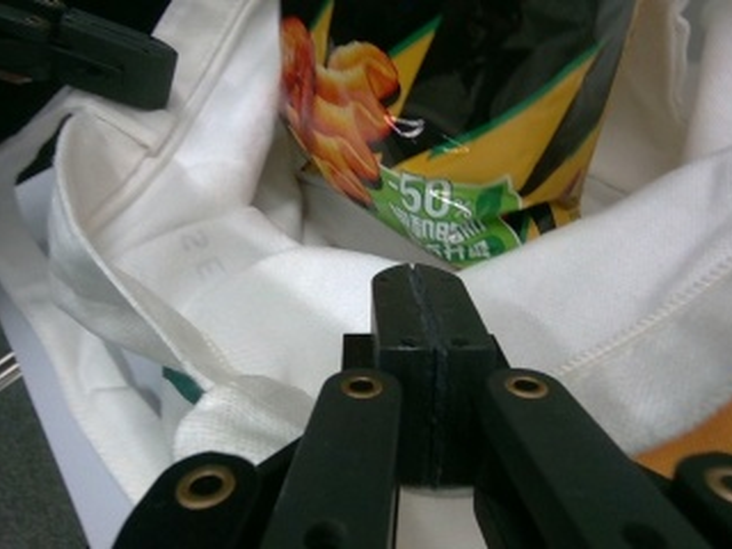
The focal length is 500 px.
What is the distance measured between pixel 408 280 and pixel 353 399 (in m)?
0.05

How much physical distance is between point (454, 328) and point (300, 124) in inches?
4.65

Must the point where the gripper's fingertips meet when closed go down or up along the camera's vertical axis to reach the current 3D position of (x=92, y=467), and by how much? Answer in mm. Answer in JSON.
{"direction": "down", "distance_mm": 68}

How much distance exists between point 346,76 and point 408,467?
0.11 meters

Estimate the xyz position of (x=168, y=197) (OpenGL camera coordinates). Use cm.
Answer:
(-7.5, 2.9, -18.8)

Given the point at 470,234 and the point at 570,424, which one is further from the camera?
the point at 470,234

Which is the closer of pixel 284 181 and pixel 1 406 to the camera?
pixel 284 181

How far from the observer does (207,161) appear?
200mm

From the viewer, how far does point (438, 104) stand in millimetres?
131

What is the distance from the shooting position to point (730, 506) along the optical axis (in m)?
0.05

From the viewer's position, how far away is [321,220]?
0.23 metres

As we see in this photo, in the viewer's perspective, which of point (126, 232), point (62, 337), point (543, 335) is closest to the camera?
point (543, 335)

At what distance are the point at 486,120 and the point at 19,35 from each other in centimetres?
16.1

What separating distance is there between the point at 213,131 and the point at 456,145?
0.378ft

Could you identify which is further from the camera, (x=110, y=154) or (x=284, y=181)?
(x=284, y=181)

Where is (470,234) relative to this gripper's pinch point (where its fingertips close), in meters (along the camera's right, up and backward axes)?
(0.022, 0.019, -0.037)

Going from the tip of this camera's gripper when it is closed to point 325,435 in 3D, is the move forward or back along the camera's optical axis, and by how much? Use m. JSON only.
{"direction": "back", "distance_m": 0.051}

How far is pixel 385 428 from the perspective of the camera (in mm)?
63

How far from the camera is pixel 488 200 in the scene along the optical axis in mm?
140

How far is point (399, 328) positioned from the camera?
85 millimetres

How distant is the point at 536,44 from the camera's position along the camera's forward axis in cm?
11.8

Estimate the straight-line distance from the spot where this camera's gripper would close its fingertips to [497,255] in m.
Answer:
0.04

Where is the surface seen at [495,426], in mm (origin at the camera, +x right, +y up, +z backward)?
(17, -21, -67)

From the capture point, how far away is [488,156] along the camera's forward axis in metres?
0.14

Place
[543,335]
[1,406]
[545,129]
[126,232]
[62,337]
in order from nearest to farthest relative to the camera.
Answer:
[543,335] → [545,129] → [126,232] → [62,337] → [1,406]

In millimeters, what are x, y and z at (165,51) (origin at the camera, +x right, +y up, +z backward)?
(-78, 87, -192)

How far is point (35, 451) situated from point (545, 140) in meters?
1.17
